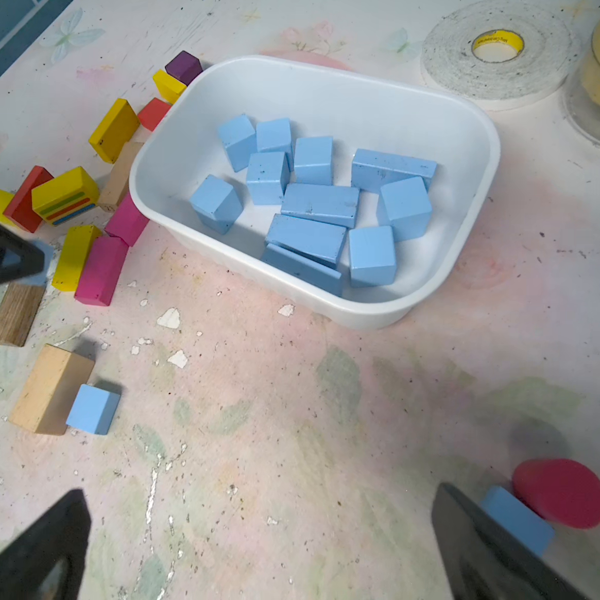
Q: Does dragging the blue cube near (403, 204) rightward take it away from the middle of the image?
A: yes
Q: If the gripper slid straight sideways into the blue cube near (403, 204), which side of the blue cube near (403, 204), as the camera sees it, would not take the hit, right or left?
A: right
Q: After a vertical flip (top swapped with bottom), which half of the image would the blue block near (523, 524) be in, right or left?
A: right
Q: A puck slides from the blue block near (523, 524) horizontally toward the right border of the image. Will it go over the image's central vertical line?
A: no
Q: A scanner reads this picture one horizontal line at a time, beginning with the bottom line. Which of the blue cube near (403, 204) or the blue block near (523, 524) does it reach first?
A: the blue block
